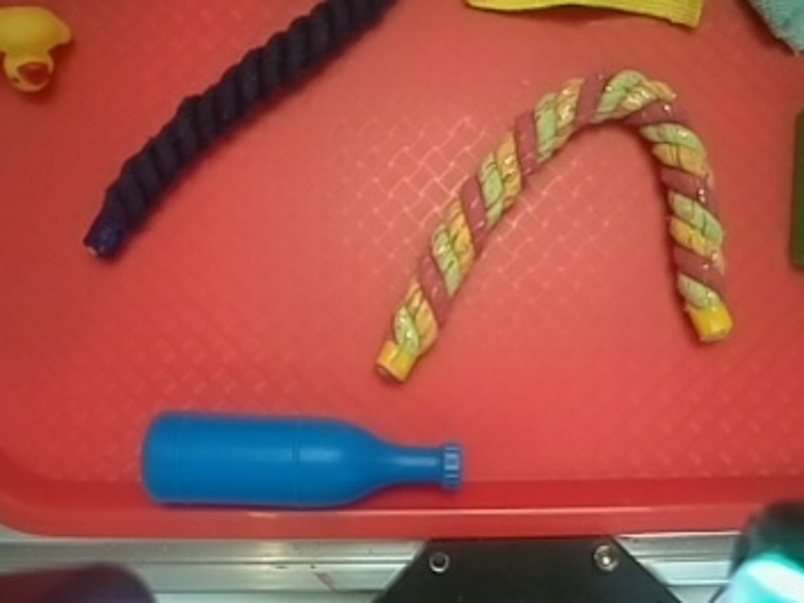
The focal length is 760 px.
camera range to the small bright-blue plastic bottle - 24.7 centimeters
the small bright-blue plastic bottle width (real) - 3.0 centimeters
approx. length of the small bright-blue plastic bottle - 10.6 centimeters
